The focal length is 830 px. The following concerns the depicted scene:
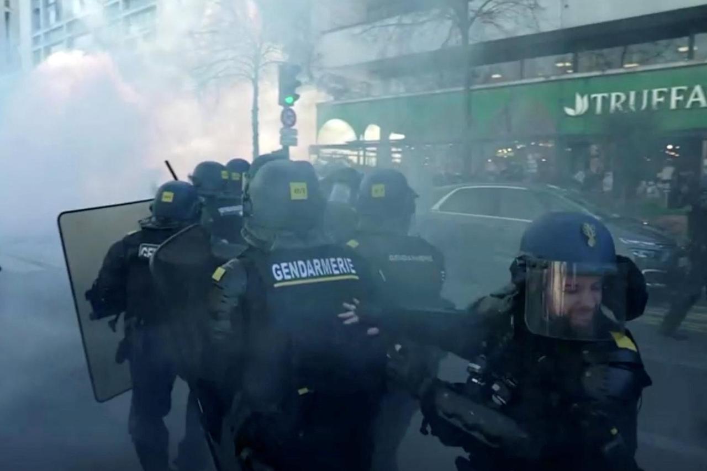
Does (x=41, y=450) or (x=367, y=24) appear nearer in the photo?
(x=41, y=450)

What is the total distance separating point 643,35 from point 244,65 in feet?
26.7

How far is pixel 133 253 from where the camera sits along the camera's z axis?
298 cm

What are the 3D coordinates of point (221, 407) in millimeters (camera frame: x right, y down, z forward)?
(-349, 457, 2201)

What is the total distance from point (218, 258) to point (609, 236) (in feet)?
4.00

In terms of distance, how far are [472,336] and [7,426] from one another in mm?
3077

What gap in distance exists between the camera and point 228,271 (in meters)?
1.88

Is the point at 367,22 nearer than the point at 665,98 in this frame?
Yes

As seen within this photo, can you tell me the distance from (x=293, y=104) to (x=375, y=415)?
6119 millimetres

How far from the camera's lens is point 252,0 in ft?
16.4

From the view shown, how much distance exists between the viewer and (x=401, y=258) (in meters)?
2.89

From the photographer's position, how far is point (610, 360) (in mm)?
1497

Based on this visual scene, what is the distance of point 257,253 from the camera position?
196 centimetres

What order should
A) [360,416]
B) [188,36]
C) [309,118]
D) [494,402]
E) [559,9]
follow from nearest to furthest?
[494,402], [360,416], [188,36], [559,9], [309,118]

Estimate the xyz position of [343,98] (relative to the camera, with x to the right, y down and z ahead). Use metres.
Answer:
(-0.10, -1.49, 9.02)

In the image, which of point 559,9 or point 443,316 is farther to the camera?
point 559,9

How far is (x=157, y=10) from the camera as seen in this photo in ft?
21.2

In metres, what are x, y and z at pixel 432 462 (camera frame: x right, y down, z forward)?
(0.33, 0.95, 3.49)

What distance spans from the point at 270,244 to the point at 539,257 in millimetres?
663

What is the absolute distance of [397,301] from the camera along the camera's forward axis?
239 centimetres

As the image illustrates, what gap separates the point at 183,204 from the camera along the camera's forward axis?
10.2ft

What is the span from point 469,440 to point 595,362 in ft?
0.97

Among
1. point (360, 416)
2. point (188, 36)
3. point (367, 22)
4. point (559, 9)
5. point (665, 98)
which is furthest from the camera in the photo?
point (665, 98)
